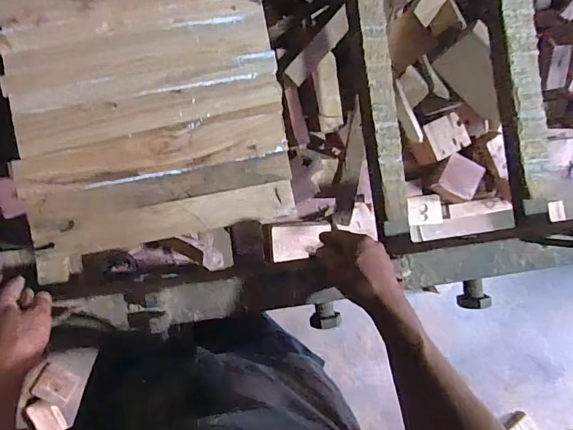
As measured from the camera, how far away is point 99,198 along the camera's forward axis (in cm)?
61.5

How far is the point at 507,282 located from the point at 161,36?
128.3 cm

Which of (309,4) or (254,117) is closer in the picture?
(254,117)

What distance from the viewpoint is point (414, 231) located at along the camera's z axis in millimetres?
1559

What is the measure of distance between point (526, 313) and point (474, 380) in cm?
28.3

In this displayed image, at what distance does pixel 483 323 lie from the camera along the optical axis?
1506 millimetres

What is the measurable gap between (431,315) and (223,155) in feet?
3.695

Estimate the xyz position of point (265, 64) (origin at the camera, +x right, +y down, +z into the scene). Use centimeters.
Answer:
(-3.8, -23.6, 67.6)

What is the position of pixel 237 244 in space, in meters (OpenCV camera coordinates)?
(-0.083, 0.048, 0.682)

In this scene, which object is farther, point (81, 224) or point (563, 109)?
point (563, 109)

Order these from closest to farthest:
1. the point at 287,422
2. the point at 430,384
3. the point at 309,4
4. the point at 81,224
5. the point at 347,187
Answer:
1. the point at 287,422
2. the point at 430,384
3. the point at 81,224
4. the point at 309,4
5. the point at 347,187

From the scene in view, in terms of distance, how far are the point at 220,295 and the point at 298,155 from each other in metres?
0.684

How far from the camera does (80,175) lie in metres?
0.602

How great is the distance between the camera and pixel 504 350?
5.036 feet

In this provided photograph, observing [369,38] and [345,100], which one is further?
[345,100]

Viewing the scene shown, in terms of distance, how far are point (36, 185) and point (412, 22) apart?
1.013 meters

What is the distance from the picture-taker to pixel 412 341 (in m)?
0.479

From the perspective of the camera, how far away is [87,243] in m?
0.619

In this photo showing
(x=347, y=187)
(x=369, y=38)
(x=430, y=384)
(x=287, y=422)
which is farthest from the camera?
(x=347, y=187)

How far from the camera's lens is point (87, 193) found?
0.609m

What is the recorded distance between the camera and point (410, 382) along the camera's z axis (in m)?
0.482

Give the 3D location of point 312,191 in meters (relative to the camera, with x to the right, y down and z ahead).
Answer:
(0.066, -0.065, 1.223)

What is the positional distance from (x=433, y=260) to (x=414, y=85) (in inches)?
29.89
